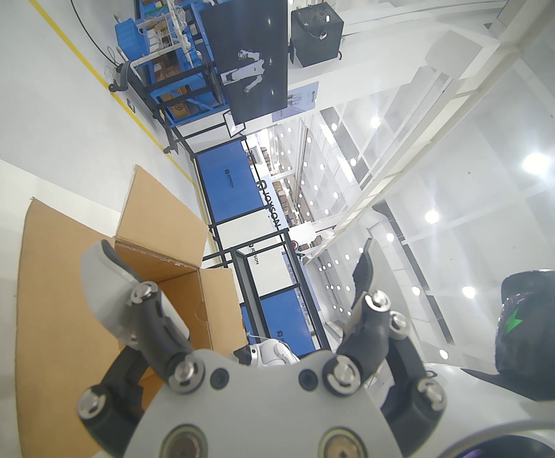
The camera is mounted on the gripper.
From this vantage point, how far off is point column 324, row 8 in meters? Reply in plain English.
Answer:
I'd estimate 2.56 meters.
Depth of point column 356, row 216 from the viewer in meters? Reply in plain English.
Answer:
The depth is 6.11 meters.
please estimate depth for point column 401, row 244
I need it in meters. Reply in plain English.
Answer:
Estimated at 5.29 meters.
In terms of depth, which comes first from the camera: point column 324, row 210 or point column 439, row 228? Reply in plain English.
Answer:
Point column 439, row 228 is the nearer one.
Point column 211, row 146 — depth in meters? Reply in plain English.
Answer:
Estimated at 3.73 meters.
